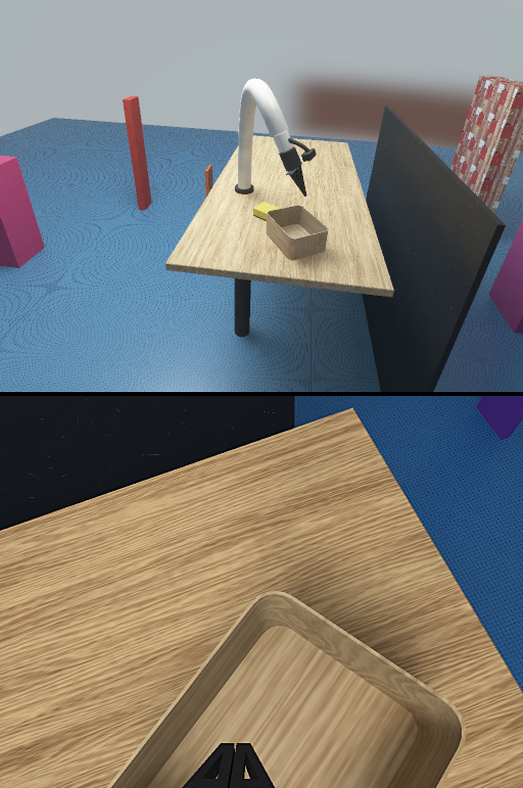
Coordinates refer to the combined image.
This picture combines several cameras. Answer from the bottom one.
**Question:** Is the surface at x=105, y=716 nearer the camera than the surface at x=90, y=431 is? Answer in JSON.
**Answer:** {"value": true}

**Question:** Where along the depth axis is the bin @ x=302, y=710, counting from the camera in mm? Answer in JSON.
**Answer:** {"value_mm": 307}

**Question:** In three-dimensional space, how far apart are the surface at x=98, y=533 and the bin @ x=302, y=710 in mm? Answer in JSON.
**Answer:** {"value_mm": 266}

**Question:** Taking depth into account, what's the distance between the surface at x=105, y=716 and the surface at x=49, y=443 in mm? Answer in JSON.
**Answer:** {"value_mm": 436}

